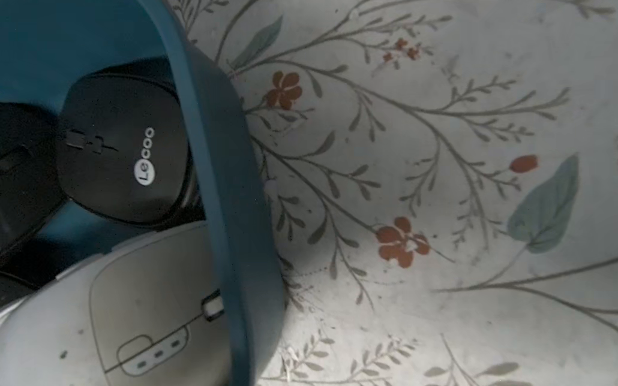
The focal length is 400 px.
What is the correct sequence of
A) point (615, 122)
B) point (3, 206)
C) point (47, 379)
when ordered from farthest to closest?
point (3, 206)
point (615, 122)
point (47, 379)

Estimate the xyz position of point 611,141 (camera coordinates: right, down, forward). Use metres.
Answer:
(0.099, -0.015, 0.140)

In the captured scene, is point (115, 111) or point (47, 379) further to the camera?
point (115, 111)

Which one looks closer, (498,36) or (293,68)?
(498,36)

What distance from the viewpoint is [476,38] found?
15.3 cm

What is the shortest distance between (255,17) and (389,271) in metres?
0.12

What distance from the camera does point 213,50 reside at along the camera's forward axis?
0.601 feet

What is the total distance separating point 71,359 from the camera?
111mm

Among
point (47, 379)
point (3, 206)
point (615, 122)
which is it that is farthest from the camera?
point (3, 206)

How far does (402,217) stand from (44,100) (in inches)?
6.42

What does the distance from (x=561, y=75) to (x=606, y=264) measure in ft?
0.20

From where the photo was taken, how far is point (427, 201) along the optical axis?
15.6 cm

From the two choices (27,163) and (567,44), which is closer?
(567,44)

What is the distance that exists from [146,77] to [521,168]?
0.14 metres

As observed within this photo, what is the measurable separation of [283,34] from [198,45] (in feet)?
0.13

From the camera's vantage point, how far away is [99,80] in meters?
0.15

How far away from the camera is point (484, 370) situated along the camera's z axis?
149 millimetres

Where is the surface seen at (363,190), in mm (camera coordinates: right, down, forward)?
(21, -1, 163)

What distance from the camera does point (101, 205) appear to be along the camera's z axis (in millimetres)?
157

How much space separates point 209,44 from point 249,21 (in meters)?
0.02

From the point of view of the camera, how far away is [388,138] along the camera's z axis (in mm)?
161

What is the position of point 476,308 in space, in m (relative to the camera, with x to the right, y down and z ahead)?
(0.061, 0.040, 0.151)

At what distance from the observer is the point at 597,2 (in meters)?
0.14
